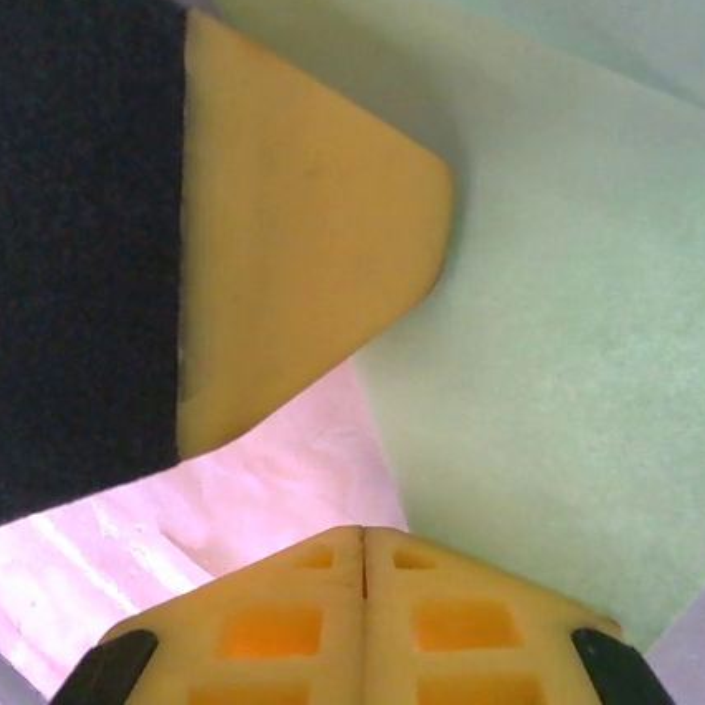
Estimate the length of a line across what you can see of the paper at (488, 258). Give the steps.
Actual size ≈ 5.9 cm
Opposite edges: (395, 470), (576, 60)
Size in the image = sqrt((576 - 395)^2 + (470 - 60)^2) = 448 px
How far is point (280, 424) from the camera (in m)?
0.105
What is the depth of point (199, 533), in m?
0.122
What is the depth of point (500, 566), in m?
0.090
